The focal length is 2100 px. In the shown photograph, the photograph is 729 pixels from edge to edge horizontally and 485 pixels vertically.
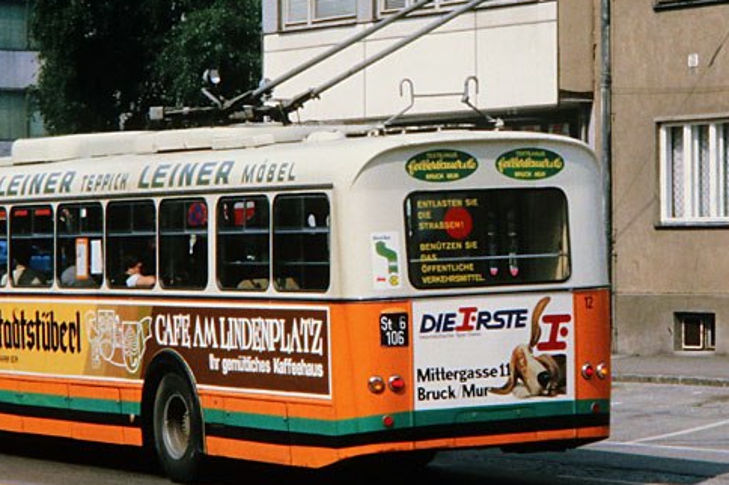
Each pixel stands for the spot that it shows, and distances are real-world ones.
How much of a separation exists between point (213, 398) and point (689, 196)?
52.4ft

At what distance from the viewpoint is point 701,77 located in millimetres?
30683

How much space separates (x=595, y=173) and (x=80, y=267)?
4.88m

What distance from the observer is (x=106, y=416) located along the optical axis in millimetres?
18020

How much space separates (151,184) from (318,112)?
64.7 ft

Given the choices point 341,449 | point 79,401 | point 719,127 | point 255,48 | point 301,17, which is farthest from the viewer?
point 255,48

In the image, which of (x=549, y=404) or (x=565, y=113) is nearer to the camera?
(x=549, y=404)

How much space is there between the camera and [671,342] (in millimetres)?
31090

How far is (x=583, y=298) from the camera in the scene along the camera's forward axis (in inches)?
636

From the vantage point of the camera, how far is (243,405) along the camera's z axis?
1620 centimetres

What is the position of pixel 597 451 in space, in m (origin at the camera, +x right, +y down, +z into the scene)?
(2.13, 1.91, 19.29)

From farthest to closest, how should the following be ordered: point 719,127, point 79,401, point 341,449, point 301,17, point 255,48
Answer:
point 255,48 → point 301,17 → point 719,127 → point 79,401 → point 341,449

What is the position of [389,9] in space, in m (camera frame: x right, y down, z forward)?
(0.42, -3.94, 35.42)

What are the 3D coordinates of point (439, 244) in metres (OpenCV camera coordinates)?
(0.56, 0.02, 15.62)

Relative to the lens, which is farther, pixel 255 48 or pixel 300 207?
pixel 255 48

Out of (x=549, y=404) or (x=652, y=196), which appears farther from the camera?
(x=652, y=196)

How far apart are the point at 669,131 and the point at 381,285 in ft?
55.6

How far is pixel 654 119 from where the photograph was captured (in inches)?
1239

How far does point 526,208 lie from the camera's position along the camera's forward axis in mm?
16080

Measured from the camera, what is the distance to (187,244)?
56.0ft

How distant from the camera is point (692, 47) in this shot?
30.8 m

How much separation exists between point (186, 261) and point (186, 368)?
87cm

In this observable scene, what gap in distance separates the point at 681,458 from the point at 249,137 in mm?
4942
